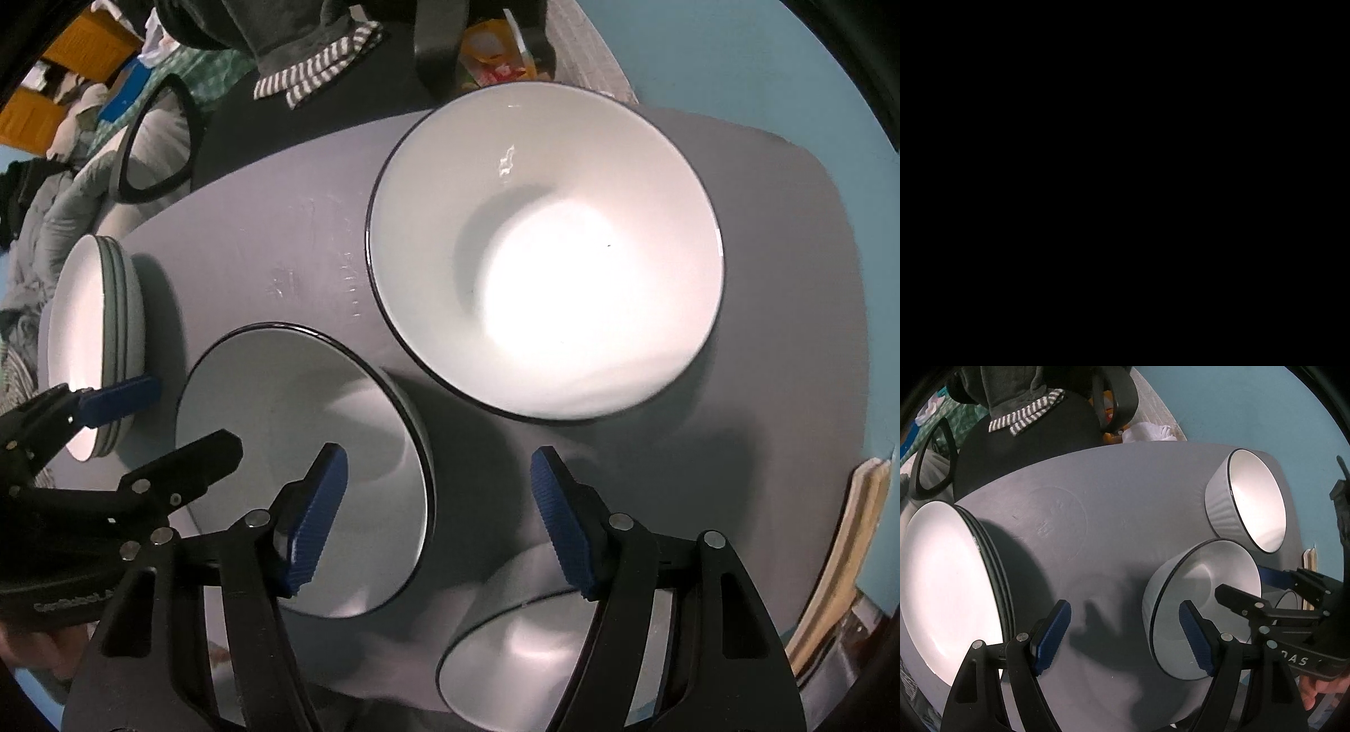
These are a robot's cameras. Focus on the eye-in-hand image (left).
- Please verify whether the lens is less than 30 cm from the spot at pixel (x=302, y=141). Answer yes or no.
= No
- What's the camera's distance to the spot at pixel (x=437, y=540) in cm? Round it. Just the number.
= 15
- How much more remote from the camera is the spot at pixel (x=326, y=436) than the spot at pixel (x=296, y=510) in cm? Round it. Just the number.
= 8
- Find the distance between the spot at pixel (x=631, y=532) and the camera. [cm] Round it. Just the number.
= 7
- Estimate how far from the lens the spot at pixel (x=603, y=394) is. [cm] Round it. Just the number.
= 9
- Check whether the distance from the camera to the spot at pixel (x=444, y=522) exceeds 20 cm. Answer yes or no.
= No
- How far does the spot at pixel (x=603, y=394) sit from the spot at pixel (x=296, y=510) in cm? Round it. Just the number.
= 9
